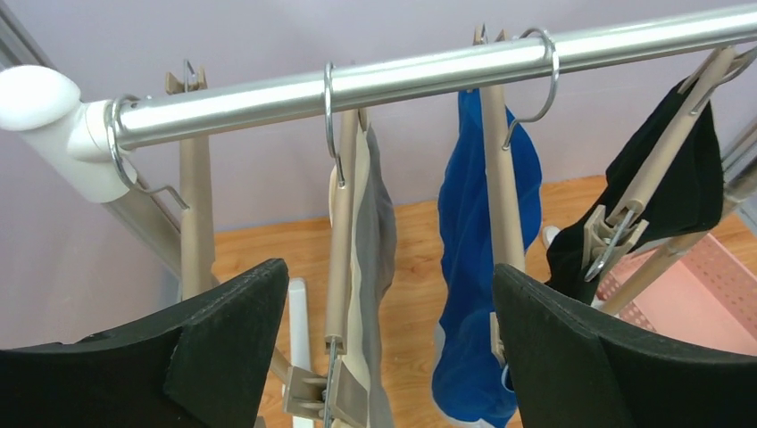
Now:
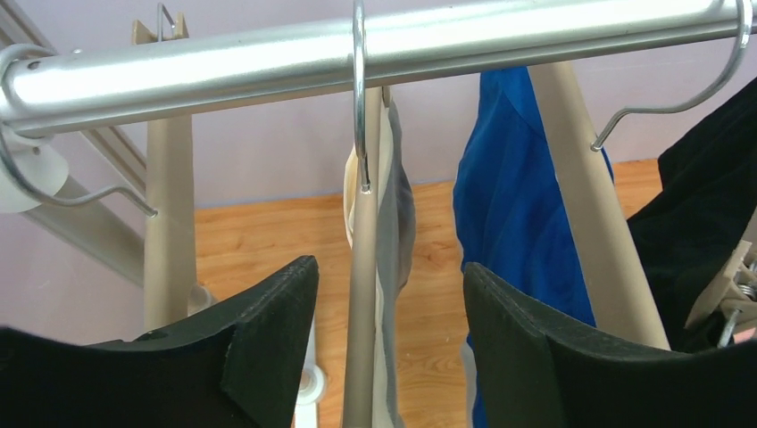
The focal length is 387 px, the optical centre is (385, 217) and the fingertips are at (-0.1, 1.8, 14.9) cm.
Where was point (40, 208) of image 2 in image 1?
[122, 199]
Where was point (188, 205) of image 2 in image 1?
[210, 204]
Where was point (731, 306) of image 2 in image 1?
[597, 252]
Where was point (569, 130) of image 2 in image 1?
[493, 137]
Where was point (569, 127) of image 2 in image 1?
[493, 135]
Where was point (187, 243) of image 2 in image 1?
[210, 236]
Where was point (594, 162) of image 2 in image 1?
[502, 159]
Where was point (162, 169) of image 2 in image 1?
[191, 175]
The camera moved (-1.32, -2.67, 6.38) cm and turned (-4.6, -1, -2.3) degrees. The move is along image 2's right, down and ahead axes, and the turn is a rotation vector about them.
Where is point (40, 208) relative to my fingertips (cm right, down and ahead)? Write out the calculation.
Match in image 1: (122, 199)
Lens distortion: small
Without the rotation = (122, 199) rotated by (4.6, 1, 2.3) degrees = (131, 158)
Disparity in x = 131 − 40 = 91 px
Pixels from centre = 131 − 385 = -254 px
Depth = (focal length × move right − pixels from centre × move ahead) / disparity = (387 × (-1.32) − (-254) × 6.38) / 91 = (-510.84 − (-1620.52)) / 91 = 1109.68 / 91 = 12.2 cm
Right of the camera = (x − centre x) × depth / focal length = (40 − 385) × 12.2 / 387 = -10.9 cm
Down from the camera = (y − centre y) × depth / focal length = (208 − 217) × 12.2 / 387 = -0.3 cm
From the fingertips = (right, down, depth) − fingertips = (-10.9, -0.3, 12.2) − (-0.1, 1.8, 14.9) = (-10.8, -2.1, -2.7) cm
Would closing now pinch that exact spot? no
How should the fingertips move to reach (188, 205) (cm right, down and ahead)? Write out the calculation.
Match in image 1: (210, 204)
Lens distortion: small
Without the rotation = (210, 204) rotated by (4.6, 1, 2.3) degrees = (218, 166)
Disparity in y = 166 − 205 = -39 px
Pixels from centre = 166 − 217 = -51 px
Depth = (focal length × move down − pixels from centre × move ahead) / disparity = (387 × (-2.67) − (-51) × 6.38) / (-39) = (-1033.29 − (-325.38)) / (-39) = -707.91 / (-39) = 18.2 cm
Right of the camera = (x − centre x) × depth / focal length = (188 − 385) × 18.2 / 387 = -9.3 cm
Down from the camera = (y − centre y) × depth / focal length = (205 − 217) × 18.2 / 387 = -0.6 cm
From the fingertips = (right, down, depth) − fingertips = (-9.3, -0.6, 18.2) − (-0.1, 1.8, 14.9) = (-9.2, -2.4, 3.3) cm
Would closing now pinch that exact spot? no
